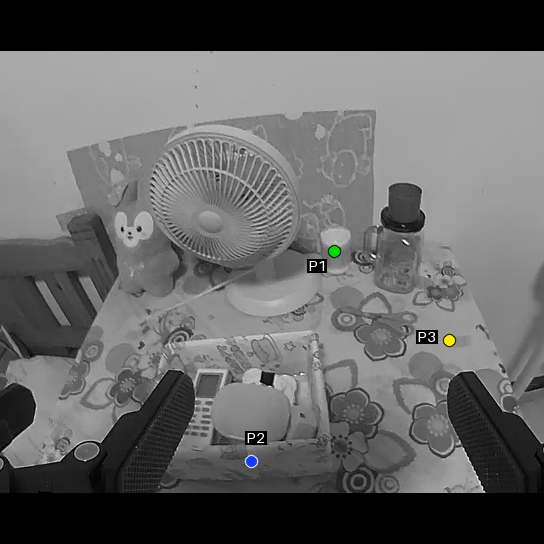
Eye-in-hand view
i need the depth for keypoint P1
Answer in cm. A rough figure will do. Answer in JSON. {"answer_cm": 64}
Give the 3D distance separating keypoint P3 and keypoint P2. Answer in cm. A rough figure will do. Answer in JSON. {"answer_cm": 35}
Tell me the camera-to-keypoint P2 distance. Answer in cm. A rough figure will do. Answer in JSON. {"answer_cm": 34}
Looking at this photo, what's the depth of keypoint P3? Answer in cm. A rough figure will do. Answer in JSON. {"answer_cm": 51}
